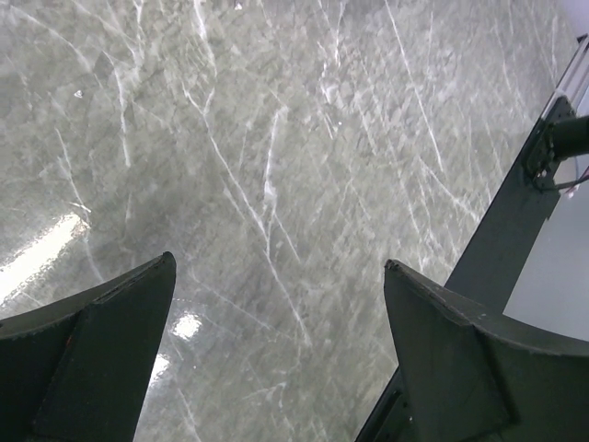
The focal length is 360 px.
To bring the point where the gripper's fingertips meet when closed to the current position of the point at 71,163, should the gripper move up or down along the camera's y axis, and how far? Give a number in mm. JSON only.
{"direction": "up", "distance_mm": 65}

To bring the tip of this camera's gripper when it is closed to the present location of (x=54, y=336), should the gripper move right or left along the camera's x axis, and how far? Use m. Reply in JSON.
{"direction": "left", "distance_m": 0.044}

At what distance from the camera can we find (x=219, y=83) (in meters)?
0.344

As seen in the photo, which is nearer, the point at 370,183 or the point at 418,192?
the point at 370,183

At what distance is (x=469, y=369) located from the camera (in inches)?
3.01

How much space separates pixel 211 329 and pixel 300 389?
0.384 ft

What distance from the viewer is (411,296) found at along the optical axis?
114mm

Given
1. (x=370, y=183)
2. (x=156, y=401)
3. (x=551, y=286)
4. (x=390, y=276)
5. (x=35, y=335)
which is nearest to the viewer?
(x=35, y=335)

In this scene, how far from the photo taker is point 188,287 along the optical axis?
0.319m

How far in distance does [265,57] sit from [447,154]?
0.932ft

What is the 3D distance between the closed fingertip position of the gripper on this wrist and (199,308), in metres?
0.199

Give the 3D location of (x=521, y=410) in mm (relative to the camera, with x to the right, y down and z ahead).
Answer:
(39, 32, 61)

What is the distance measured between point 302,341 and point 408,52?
1.273 feet

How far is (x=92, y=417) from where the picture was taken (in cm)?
9.0

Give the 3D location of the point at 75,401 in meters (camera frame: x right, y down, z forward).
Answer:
(-0.051, 0.041, 0.083)

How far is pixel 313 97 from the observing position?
39.5cm

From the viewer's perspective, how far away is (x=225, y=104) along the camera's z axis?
34.5 centimetres

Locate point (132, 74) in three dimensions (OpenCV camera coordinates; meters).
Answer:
(-0.138, -0.128, 0.307)

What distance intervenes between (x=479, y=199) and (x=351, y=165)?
237mm

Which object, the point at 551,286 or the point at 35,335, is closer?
the point at 35,335

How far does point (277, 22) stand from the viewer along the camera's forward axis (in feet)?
1.244

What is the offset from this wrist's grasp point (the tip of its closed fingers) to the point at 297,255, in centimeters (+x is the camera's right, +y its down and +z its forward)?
(1.1, 1.6, 22.5)

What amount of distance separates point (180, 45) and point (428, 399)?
0.342 metres

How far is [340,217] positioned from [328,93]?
14.0 centimetres

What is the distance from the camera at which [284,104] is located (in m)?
0.377

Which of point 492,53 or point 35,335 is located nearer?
point 35,335

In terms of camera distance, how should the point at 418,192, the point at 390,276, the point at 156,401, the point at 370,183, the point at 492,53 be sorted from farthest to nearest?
the point at 492,53
the point at 418,192
the point at 370,183
the point at 156,401
the point at 390,276
